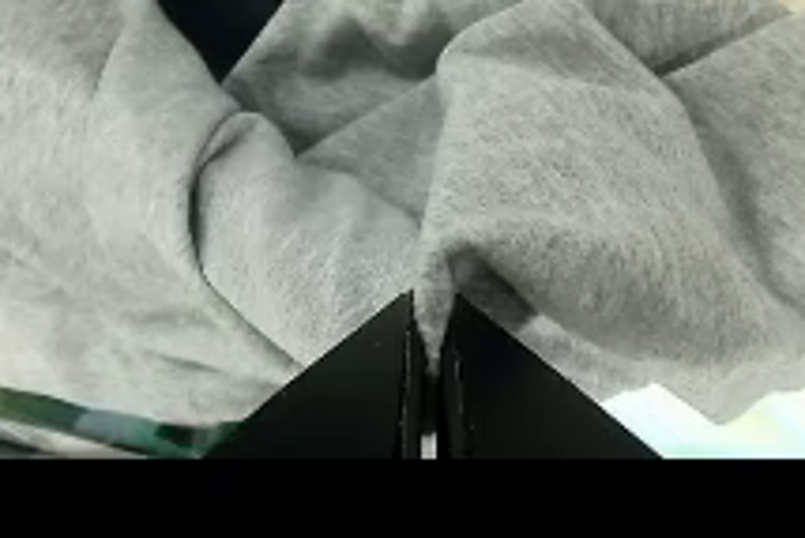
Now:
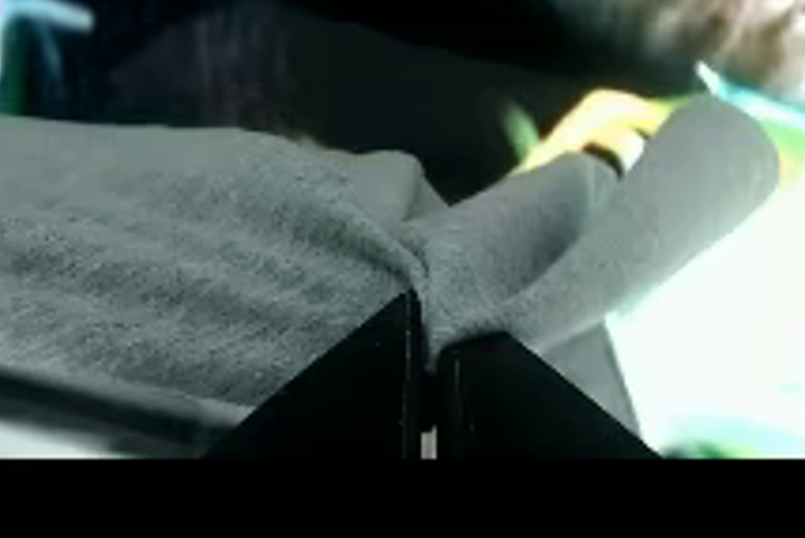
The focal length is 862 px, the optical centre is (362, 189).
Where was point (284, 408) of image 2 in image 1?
on the gripper
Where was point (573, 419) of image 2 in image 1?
on the gripper
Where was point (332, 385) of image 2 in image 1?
on the gripper
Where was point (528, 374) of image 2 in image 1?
on the gripper
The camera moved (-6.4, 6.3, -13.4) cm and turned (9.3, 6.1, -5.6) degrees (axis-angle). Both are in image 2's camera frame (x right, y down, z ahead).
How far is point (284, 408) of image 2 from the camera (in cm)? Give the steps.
Same point in image 1: it moves with the camera, so can't triangulate
Depth by eye ≈ 11.3 cm
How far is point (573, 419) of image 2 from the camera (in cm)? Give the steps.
Same point in image 1: it moves with the camera, so can't triangulate
Depth by eye ≈ 10.8 cm
